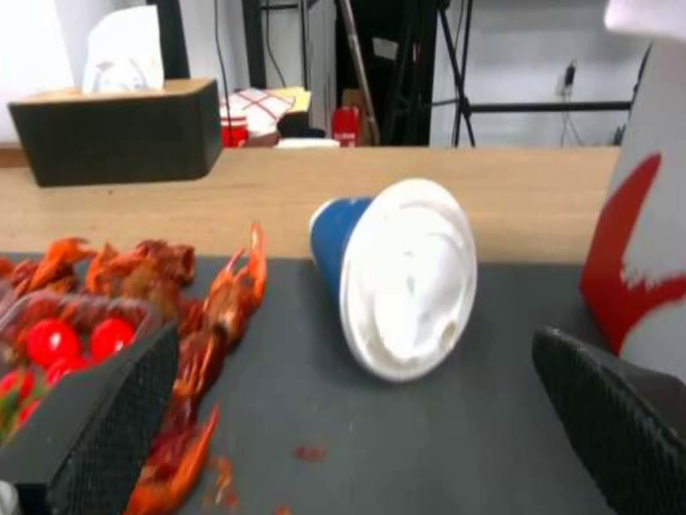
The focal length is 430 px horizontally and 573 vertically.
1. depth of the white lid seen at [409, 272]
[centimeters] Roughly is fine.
It's 24 cm away.
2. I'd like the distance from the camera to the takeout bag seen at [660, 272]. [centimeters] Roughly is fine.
Close to 21 cm.
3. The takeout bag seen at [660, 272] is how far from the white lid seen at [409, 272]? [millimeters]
Roughly 121 mm.
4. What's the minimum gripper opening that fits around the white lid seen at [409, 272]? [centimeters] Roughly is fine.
My estimate is 8 cm.
